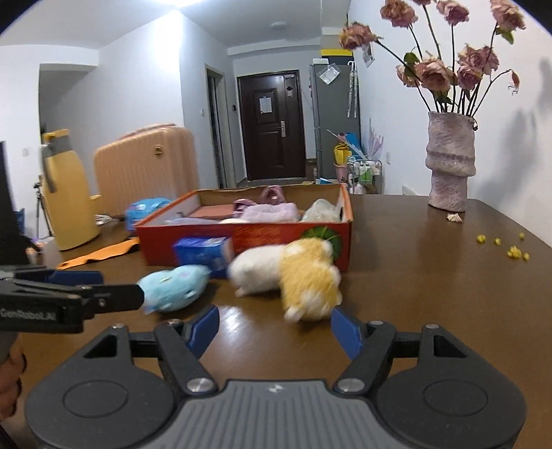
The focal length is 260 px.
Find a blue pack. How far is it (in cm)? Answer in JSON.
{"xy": [142, 208], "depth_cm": 52.4}
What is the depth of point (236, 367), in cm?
20.0
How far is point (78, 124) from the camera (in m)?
2.498
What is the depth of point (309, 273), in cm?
23.6
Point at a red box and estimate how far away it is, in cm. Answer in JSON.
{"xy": [158, 237], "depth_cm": 35.1}
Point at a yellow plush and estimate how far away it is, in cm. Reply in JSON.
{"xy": [309, 281], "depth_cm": 22.9}
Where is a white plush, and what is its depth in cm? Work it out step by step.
Position in the image: (254, 271)
Edge pixels: (254, 248), (262, 292)
Size in the image = sqrt((262 - 254)^2 + (292 - 248)^2) = 45 px
Physical size ≈ 5.1 cm
Depth = focal length * physical size / size in the image = 260 * 5.1 / 45 = 29.5 cm
